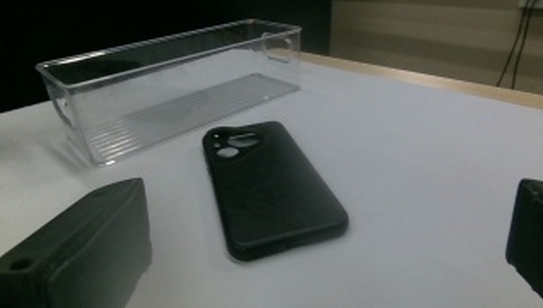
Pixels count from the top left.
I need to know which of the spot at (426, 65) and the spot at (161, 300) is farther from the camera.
the spot at (426, 65)

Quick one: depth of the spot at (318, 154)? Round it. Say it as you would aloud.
thirty-two centimetres

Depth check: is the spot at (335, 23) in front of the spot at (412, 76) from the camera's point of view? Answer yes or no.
no

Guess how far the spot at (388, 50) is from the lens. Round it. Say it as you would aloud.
one hundred sixty-three centimetres

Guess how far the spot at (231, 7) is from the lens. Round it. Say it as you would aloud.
one hundred thirteen centimetres

